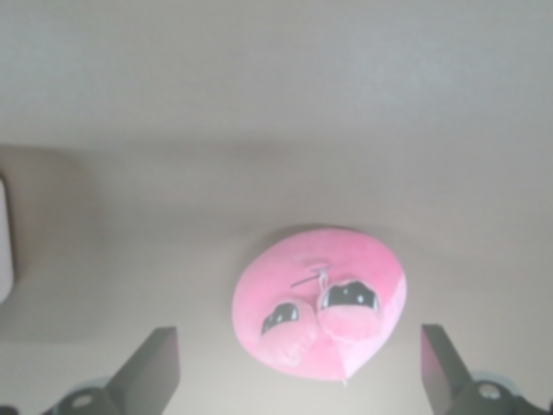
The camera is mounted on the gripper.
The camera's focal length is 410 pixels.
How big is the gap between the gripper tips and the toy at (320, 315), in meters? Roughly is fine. about 0.19 m
